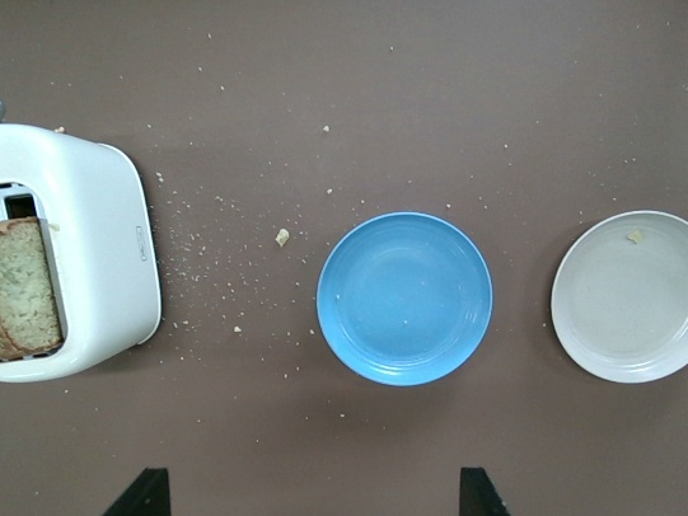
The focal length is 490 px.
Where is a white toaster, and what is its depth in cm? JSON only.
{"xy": [3, 172], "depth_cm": 40.5}
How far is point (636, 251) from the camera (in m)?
0.559
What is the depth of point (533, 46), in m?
0.539
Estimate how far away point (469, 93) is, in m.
0.546
